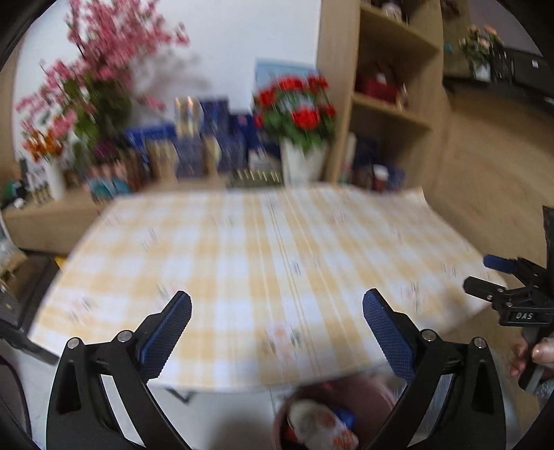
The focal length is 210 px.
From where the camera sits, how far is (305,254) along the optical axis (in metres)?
0.432

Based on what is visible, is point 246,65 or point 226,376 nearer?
point 226,376

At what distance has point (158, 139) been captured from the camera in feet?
2.466

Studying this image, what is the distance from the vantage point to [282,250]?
0.438 metres

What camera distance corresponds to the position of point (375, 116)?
889 millimetres

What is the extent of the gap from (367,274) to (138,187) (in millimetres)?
822

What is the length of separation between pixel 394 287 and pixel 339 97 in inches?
23.89

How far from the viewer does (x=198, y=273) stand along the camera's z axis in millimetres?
358

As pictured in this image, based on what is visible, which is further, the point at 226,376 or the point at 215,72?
the point at 215,72

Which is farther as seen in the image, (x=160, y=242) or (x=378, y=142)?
(x=378, y=142)

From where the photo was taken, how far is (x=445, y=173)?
699mm

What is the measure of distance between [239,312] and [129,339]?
0.254 meters

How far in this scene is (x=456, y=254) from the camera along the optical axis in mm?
470

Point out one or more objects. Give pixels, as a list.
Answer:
- wrapper (322, 427)

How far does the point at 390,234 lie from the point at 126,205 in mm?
776

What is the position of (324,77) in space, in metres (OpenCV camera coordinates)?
(0.201, -0.623, 0.686)

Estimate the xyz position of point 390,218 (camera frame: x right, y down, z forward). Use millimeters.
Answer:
(361, -36, 604)

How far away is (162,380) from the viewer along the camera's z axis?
19.1 cm
